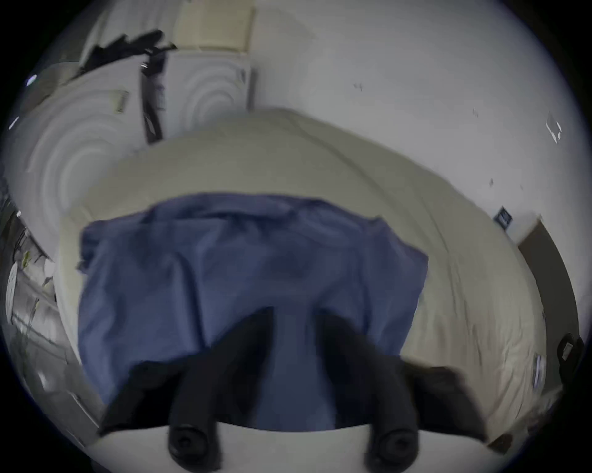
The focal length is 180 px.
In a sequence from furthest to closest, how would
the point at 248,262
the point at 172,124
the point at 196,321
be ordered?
the point at 172,124 → the point at 248,262 → the point at 196,321

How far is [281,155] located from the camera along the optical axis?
1.209 ft

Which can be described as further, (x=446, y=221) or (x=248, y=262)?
(x=446, y=221)

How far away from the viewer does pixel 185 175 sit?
27.0cm

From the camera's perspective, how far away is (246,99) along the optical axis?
0.792 meters

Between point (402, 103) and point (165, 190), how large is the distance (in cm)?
103.5

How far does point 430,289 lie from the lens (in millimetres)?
206

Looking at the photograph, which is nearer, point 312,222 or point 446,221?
point 312,222

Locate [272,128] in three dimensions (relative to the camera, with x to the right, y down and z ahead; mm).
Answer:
(-80, -360, 503)

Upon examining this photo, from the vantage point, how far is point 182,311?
12.3 cm

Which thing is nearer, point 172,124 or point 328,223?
point 328,223

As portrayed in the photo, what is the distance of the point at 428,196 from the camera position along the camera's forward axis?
0.434 meters

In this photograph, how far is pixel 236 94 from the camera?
698mm

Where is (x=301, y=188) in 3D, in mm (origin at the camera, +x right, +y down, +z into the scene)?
(8, -84, 296)

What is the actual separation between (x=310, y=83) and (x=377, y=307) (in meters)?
1.080

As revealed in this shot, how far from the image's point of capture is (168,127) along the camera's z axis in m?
0.476

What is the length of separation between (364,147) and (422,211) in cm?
37.3

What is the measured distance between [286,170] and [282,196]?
0.105m

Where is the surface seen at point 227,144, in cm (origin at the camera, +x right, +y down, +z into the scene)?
(-17.0, -22.9, 37.3)

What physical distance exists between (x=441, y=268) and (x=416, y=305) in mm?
124

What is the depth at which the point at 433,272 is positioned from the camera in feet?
0.754

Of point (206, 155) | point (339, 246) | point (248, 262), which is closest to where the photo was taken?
point (248, 262)

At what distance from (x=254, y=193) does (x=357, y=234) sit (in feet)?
0.547
